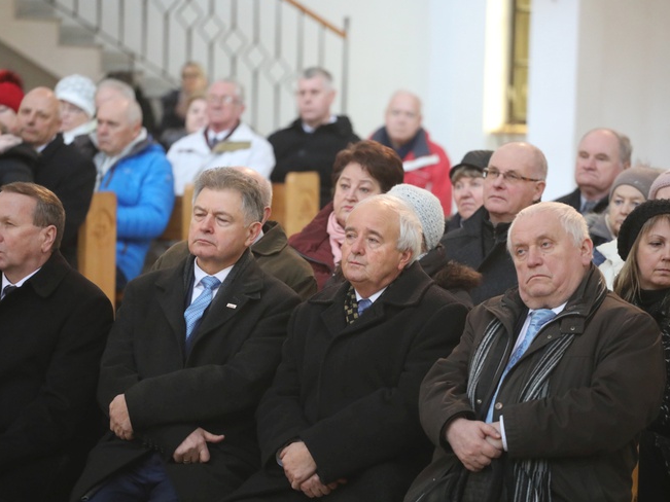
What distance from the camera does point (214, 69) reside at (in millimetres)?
18470

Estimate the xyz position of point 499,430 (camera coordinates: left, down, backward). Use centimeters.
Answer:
(-44, 48, -535)

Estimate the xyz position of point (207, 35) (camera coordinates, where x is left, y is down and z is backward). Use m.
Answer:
(1.17, -1.98, -18.39)

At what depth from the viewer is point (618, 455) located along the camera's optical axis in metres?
5.44

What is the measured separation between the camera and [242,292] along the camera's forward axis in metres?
6.47

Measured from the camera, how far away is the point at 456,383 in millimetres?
5721

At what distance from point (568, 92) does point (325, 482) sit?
6.42 m

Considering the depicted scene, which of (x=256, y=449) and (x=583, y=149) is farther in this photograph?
(x=583, y=149)

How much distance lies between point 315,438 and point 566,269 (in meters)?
0.91

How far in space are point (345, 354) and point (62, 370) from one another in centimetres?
114

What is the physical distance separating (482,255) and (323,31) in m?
10.6

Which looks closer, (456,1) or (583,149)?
(583,149)

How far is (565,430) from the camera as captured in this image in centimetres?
519

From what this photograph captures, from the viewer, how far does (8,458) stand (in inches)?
255

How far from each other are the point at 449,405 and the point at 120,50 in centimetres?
1303

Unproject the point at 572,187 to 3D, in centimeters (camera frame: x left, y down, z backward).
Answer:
(-141, -38, -1185)

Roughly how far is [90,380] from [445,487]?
1700mm

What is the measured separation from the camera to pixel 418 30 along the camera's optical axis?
17789 millimetres

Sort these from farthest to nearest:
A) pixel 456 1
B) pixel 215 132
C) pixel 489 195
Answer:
1. pixel 456 1
2. pixel 215 132
3. pixel 489 195

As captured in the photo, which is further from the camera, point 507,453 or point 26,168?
point 26,168

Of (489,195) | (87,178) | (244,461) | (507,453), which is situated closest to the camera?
(507,453)

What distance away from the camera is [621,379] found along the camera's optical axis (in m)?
5.24

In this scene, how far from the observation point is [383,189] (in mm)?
7803
